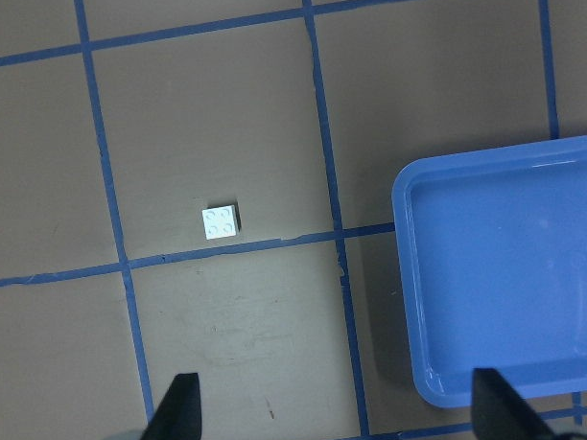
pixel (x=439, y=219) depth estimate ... 48.1 cm.
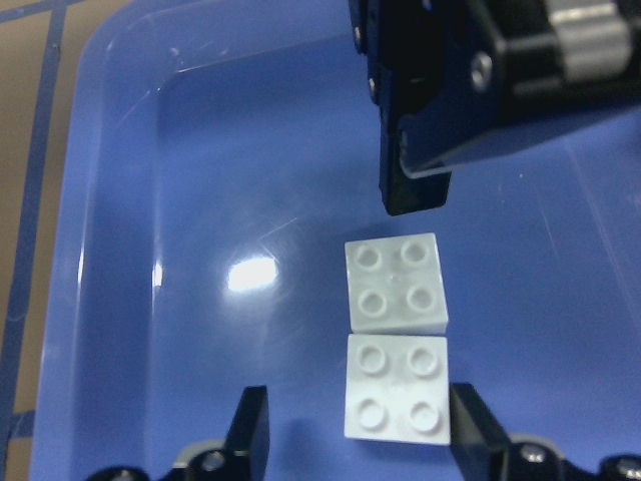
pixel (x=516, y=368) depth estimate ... 16.0 cm.
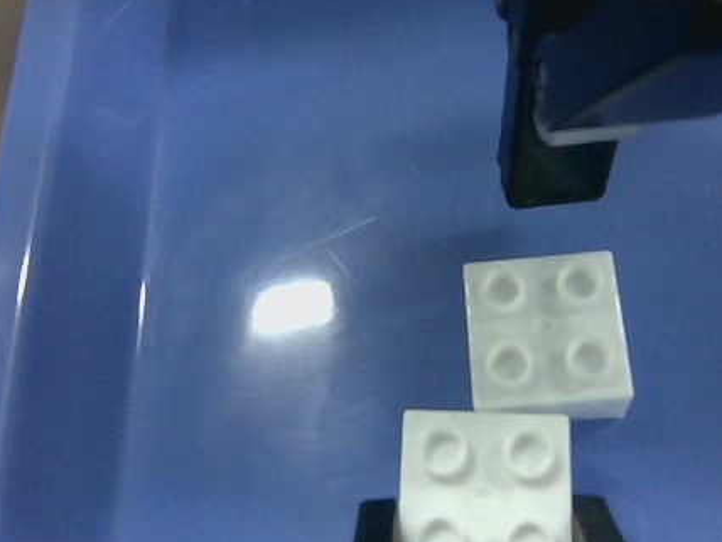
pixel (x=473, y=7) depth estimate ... 21.6 cm.
